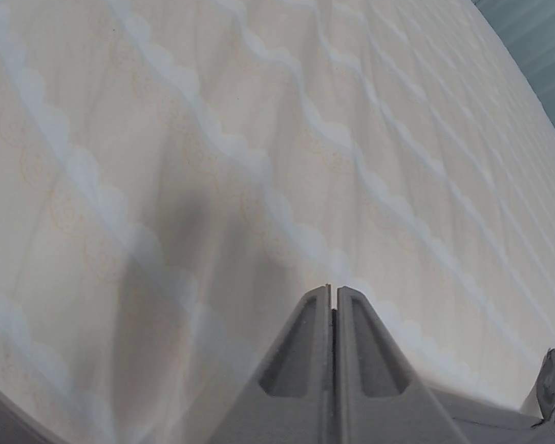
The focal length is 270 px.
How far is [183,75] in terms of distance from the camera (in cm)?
15.0

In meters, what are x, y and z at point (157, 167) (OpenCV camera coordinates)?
(-0.065, -0.027, 0.139)

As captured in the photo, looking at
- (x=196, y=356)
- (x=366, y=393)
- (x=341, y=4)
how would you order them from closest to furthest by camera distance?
(x=366, y=393), (x=196, y=356), (x=341, y=4)

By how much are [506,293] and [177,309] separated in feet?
1.112

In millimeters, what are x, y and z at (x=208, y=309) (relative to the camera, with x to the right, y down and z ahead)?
(-35, 45, 137)

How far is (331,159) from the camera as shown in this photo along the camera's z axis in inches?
7.15

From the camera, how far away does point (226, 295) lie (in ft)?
0.465

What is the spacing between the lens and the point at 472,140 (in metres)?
0.278

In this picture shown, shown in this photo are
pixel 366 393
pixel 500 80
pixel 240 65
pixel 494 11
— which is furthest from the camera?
pixel 494 11

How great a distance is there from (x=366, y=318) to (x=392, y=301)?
120mm

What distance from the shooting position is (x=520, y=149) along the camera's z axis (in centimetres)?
37.2

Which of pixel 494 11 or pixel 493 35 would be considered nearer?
pixel 493 35

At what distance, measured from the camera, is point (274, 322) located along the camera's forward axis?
15.0 cm

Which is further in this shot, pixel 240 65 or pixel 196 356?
pixel 240 65

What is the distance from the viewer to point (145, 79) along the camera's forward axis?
14.0cm

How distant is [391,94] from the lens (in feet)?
0.748

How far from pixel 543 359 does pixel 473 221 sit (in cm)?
30.2

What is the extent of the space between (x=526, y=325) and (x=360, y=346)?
38.1 centimetres

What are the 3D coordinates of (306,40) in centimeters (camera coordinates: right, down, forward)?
(2.0, -15.3, 19.1)

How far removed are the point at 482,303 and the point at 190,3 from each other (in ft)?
1.245

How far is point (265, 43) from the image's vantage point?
0.176 metres

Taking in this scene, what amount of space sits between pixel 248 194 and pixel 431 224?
0.163 meters

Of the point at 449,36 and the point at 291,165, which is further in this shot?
the point at 449,36
